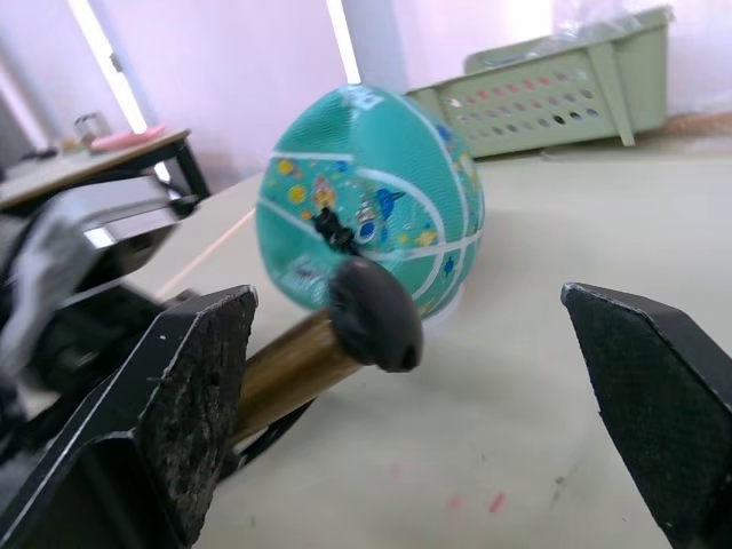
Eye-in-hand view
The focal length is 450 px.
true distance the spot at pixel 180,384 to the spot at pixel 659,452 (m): 0.075
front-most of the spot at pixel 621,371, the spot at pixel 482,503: spot at pixel 621,371
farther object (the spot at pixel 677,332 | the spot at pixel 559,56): spot at pixel 559,56
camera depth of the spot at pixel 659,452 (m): 0.071
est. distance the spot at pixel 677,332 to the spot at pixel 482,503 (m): 0.171
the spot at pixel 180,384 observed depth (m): 0.065
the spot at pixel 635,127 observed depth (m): 0.480
